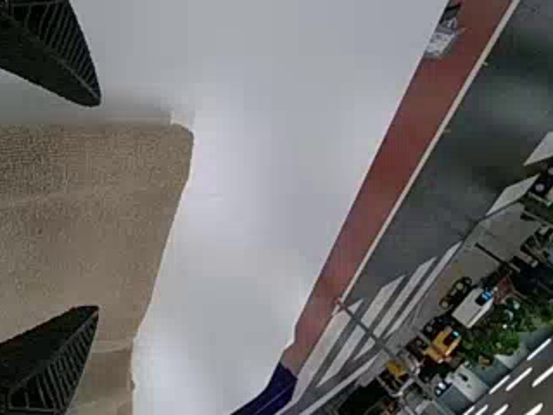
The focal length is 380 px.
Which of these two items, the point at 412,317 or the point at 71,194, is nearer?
the point at 71,194

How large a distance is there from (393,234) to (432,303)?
4.392 metres

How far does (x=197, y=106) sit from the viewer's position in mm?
302

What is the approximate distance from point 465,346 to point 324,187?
10.239 metres

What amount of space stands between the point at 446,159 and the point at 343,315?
6.271 ft

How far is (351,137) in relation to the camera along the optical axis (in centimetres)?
48.8

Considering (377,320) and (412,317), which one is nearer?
(377,320)

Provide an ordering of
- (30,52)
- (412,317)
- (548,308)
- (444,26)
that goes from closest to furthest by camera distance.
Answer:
(30,52), (444,26), (412,317), (548,308)

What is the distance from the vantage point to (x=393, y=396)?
808.1cm

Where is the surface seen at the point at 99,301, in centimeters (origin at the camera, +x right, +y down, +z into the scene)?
(-15.9, 8.4, 32.4)

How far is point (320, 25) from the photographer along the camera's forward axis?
13.36 inches

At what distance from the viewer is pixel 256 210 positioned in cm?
44.5

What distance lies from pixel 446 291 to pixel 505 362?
143.45 inches

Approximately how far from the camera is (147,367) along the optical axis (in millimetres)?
497

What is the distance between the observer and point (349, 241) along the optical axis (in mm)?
3323

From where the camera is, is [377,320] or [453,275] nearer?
[377,320]

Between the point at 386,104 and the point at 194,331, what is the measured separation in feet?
1.322

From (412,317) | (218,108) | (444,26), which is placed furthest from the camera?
(412,317)

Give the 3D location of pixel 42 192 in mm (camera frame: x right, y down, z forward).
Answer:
(-153, -10, 233)

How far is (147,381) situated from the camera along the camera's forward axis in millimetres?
518

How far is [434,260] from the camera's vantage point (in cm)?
534.3

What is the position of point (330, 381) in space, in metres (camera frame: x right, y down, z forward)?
(0.823, 2.665, 5.798)

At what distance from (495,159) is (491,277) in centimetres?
552.9
